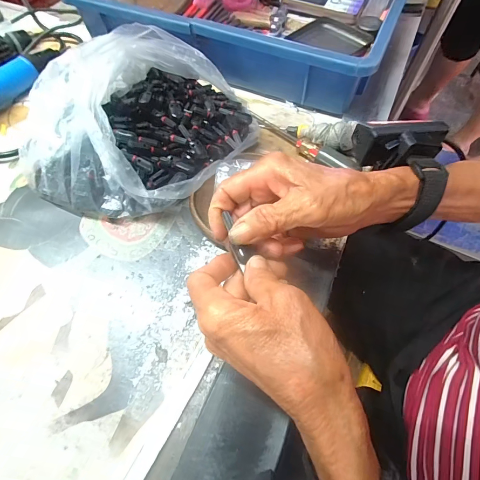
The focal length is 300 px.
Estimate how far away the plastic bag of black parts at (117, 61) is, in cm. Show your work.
Edges: (28, 100), (236, 100)
Actual span ≈ 21.8 cm
Apparent span = 236 − 28 = 208 px
Depth = focal length × actual span / apparent span = 300 × 21.8 / 208 = 31.4 cm
